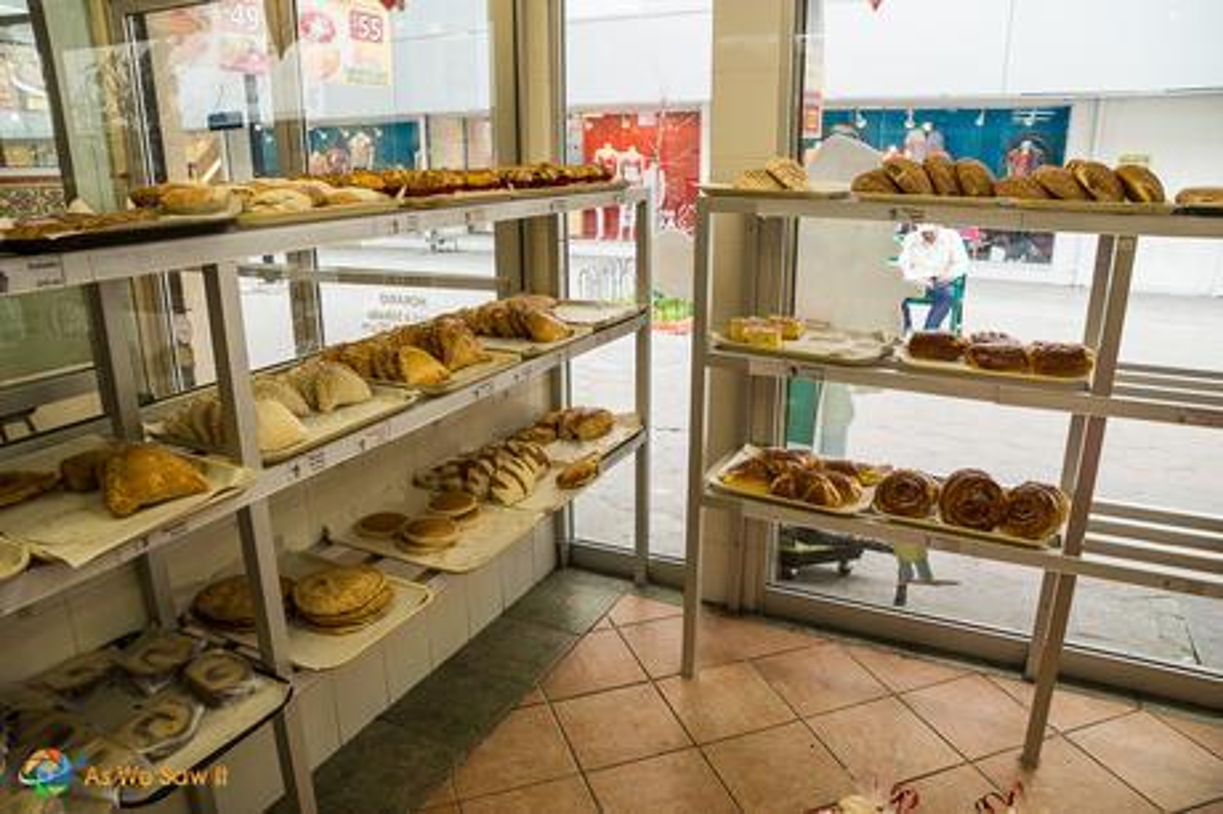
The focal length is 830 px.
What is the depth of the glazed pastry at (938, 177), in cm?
206.6
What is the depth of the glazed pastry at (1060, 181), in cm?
194.0
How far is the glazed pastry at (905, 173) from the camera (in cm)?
208.0
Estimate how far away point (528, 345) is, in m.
2.44
